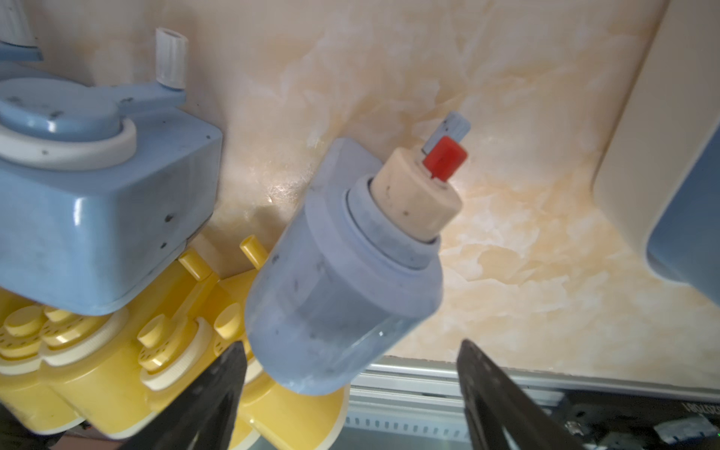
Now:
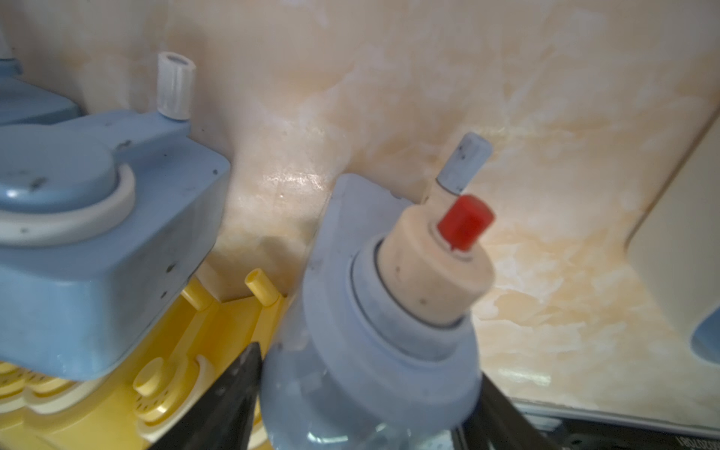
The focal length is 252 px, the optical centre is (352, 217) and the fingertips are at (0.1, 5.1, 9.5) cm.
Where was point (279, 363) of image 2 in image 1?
[273, 274]
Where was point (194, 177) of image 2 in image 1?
[189, 139]
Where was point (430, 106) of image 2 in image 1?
[393, 64]
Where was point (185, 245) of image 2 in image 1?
[182, 199]
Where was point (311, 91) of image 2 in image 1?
[289, 59]
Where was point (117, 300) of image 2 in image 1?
[121, 229]
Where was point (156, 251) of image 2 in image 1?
[155, 192]
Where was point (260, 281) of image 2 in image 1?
[253, 244]
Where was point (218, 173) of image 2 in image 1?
[211, 138]
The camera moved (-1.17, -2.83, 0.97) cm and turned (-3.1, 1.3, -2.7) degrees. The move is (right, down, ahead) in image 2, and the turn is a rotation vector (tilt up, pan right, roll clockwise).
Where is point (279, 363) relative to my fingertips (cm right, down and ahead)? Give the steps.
In image 1: (273, 274)
Lens distortion: small
Without the rotation = (273, 274) rotated by (3.1, -1.3, 2.7) degrees = (265, 256)
Parallax in y = 256 - 363 = -107 px
Pixels from centre = 256 - 217 = 39 px
Depth = (focal length * move down - pixels from centre * move ahead) / parallax = (252 * (-2.83) - 39 * 0.97) / (-107) = (-713.16 - 37.83) / (-107) = -750.99 / (-107) = 7.0 cm
Right of the camera ≈ -2.0 cm
Down from the camera ≈ 3.8 cm
From the fingertips = (right, down, depth) - fingertips = (-2.0, 3.8, 7.0) - (0.1, 5.1, 9.5) = (-2.1, -1.3, -2.5) cm
Between the fingers? no
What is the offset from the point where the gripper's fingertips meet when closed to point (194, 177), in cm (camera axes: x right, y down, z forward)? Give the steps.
In image 1: (189, 139)
Lens distortion: small
Without the rotation = (189, 139) rotated by (3.1, -1.3, 2.7) degrees = (182, 114)
Parallax in y = 114 - 177 = -63 px
Pixels from centre = 114 - 217 = -103 px
Depth = (focal length * move down - pixels from centre * move ahead) / parallax = (252 * (-2.83) - (-103) * 0.97) / (-63) = (-713.16 - (-99.91)) / (-63) = -613.25 / (-63) = 9.7 cm
Right of the camera = (x - centre x) * depth / focal length = (194 - 352) * 9.7 / 252 = -6.1 cm
Down from the camera = (y - centre y) * depth / focal length = (177 - 217) * 9.7 / 252 = -1.5 cm
From the fingertips = (right, down, depth) - fingertips = (-6.1, -1.5, 9.7) - (0.1, 5.1, 9.5) = (-6.2, -6.6, 0.2) cm
Between the fingers? no
